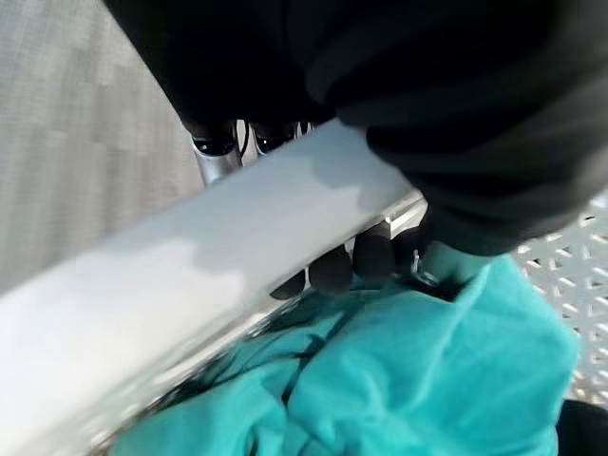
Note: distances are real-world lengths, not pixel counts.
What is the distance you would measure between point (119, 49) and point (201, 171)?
90.0 centimetres

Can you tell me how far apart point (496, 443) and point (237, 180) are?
14.4cm

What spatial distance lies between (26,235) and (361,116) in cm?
69.3

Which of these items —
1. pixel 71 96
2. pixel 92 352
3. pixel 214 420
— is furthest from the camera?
pixel 71 96

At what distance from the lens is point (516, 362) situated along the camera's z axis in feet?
0.400

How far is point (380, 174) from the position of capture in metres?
0.078

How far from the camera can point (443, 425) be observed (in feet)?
0.399

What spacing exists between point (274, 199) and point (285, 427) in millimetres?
97

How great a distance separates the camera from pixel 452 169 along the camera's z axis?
61mm

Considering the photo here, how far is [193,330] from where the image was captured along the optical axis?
0.230 ft

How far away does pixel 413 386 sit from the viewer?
118 mm

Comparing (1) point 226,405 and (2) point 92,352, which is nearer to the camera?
(2) point 92,352

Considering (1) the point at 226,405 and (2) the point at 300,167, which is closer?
(2) the point at 300,167

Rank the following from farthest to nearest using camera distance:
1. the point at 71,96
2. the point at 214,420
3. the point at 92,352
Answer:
the point at 71,96 → the point at 214,420 → the point at 92,352

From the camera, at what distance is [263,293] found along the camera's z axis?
7.7 centimetres

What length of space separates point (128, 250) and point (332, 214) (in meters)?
0.046

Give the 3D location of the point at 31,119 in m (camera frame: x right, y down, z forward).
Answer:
(-0.555, -0.251, 0.585)

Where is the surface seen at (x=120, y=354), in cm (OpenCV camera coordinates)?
(-4.1, 2.3, 6.3)

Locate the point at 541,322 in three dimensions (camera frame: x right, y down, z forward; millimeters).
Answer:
(97, 32, 125)

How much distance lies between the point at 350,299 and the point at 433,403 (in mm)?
53

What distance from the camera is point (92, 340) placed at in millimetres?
59

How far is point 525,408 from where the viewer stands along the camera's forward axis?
0.121 metres

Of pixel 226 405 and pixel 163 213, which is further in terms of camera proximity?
pixel 226 405
